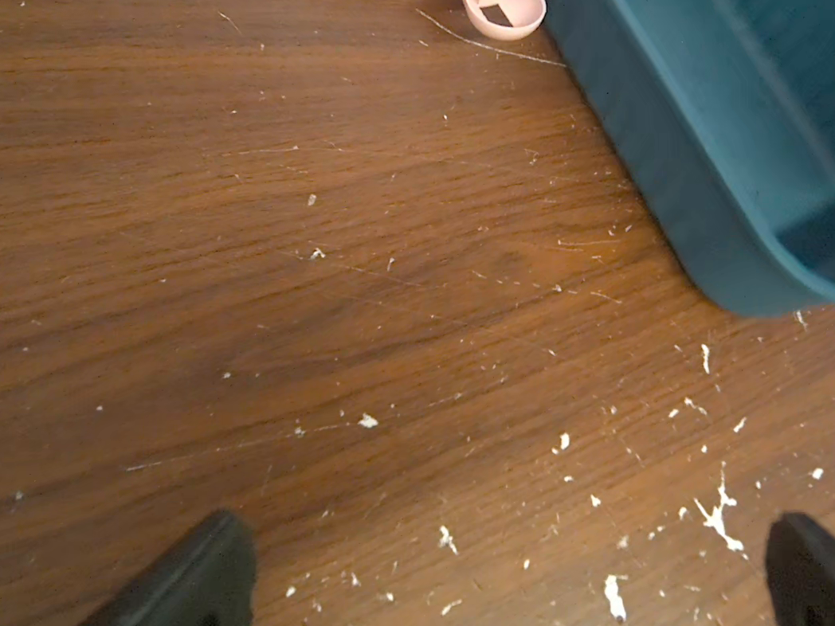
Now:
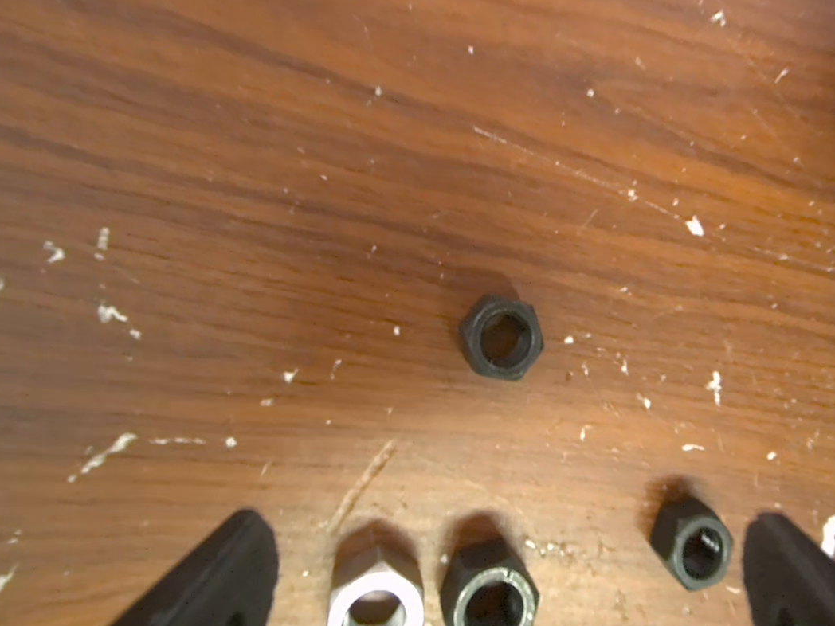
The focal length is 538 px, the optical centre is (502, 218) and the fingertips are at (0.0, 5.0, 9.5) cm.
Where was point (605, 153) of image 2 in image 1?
[259, 414]
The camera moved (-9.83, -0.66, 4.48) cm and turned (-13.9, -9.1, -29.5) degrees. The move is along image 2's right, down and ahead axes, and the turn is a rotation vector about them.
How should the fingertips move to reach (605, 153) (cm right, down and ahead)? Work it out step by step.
Same point in image 1: (259, 414)
Lens distortion: small
Without the rotation = (259, 414) rotated by (13.9, 9.1, 29.5) degrees = (332, 164)
Disparity in x = 332 - 605 = -273 px
Pixels from centre = 332 - 502 = -170 px
Depth = (focal length · move right - pixels from centre · move ahead) / disparity = (538 · (-9.83) - (-170) · 4.48) / (-273) = (-5288.54 - (-761.6)) / (-273) = -4526.94 / (-273) = 16.6 cm
Right of the camera = (x - centre x) · depth / focal length = (605 - 502) · 16.6 / 538 = 3.2 cm
Down from the camera = (y - centre y) · depth / focal length = (153 - 218) · 16.6 / 538 = -2.0 cm
From the fingertips = (right, down, depth) - fingertips = (3.2, -2.0, 16.6) - (0.0, 5.0, 9.5) = (3.2, -7.0, 7.1) cm
If I closed now, would that point be between the fingertips? no
